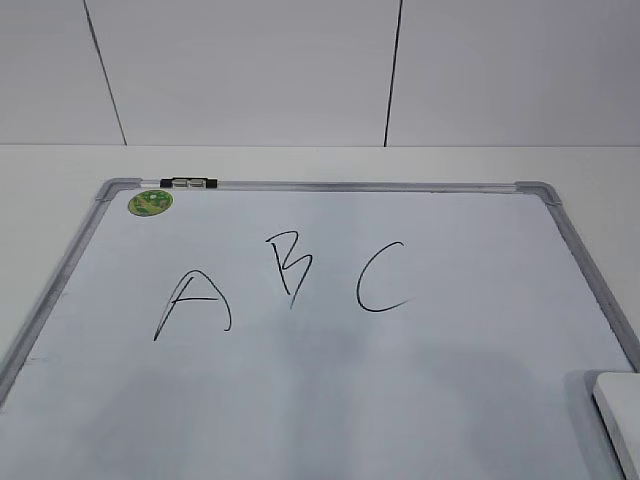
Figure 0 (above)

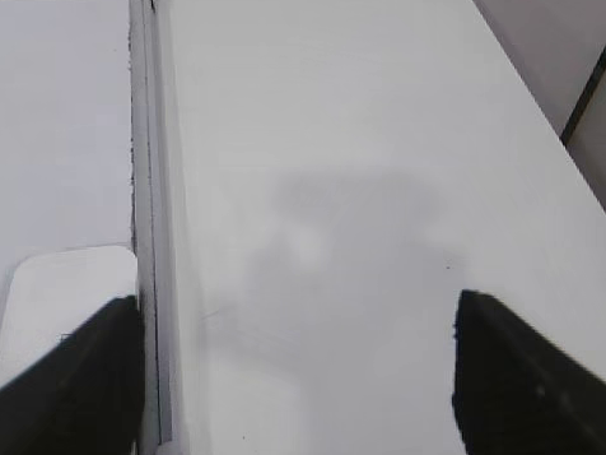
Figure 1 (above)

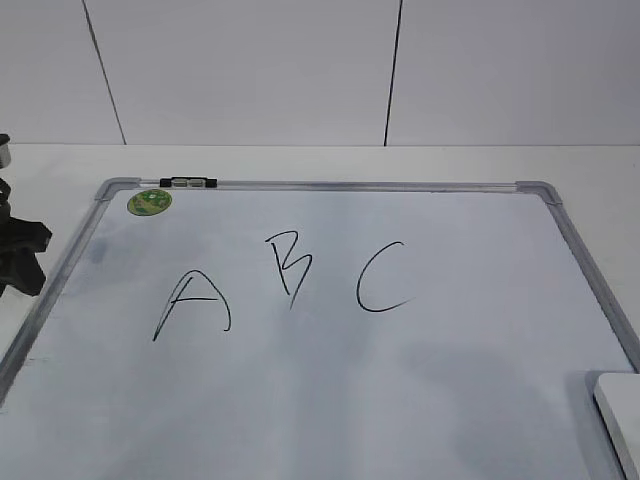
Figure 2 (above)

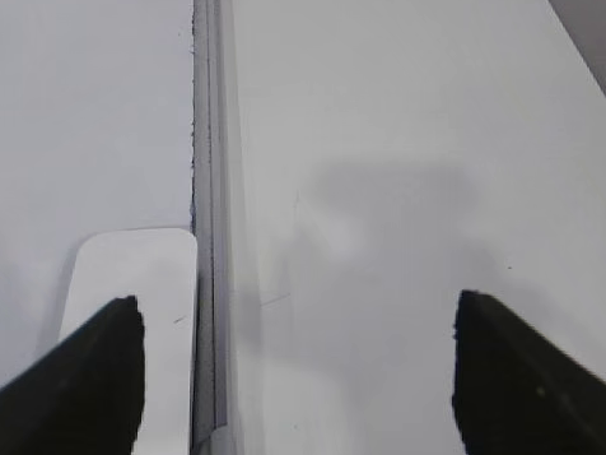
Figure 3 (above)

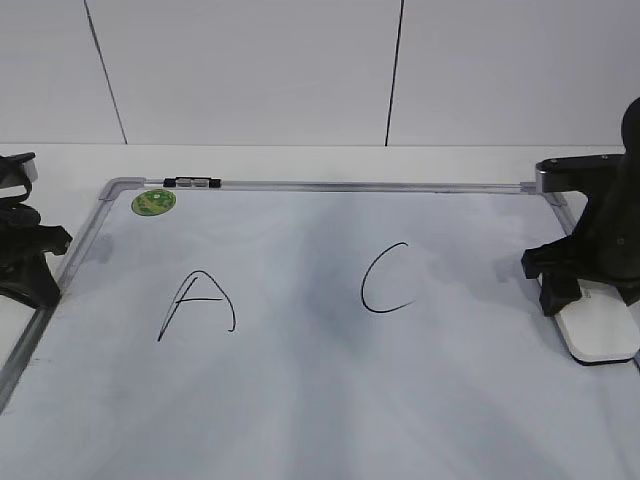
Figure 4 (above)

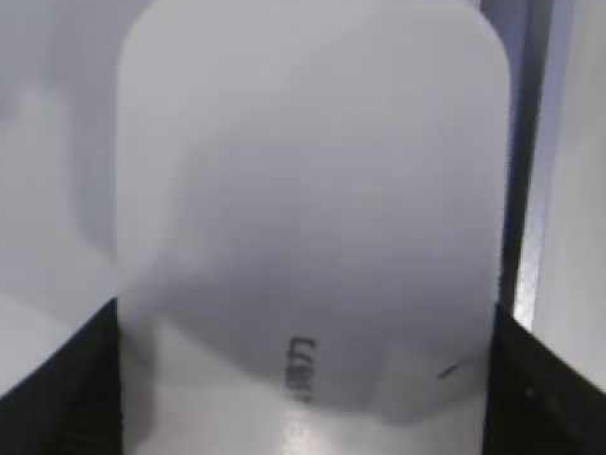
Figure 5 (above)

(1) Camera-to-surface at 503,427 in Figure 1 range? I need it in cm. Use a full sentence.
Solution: The camera is separated from the surface at 503,427 in Figure 1 by 9.9 cm.
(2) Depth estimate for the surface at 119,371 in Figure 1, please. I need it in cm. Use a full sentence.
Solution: The distance from the camera to the surface at 119,371 in Figure 1 comes out to 10.5 cm.
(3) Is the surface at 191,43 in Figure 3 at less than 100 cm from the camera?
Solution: yes
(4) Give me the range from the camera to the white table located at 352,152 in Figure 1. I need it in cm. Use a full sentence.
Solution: From where the picture was taken, the white table located at 352,152 in Figure 1 is about 41.8 cm away.
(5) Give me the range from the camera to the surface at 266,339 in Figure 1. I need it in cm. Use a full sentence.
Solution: The distance from the camera to the surface at 266,339 in Figure 1 comes out to 33.9 cm.
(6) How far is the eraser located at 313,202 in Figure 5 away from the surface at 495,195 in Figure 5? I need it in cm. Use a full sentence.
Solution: The direct distance between the eraser located at 313,202 in Figure 5 and the surface at 495,195 in Figure 5 works out to 2.9 cm.
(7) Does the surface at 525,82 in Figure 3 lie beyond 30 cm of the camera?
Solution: yes
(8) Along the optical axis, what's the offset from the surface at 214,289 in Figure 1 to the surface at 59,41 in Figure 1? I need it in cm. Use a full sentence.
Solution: How much farther the surface at 59,41 in Figure 1 is than the surface at 214,289 in Figure 1 from the camera: 10.8 cm.
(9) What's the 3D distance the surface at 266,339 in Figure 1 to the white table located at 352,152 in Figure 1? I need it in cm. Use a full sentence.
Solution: The real-world distance between the surface at 266,339 in Figure 1 and the white table located at 352,152 in Figure 1 is approximately 14.6 cm.
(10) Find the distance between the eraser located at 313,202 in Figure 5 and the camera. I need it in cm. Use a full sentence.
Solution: The estimated depth of the eraser located at 313,202 in Figure 5 from the camera is 10.2 cm.
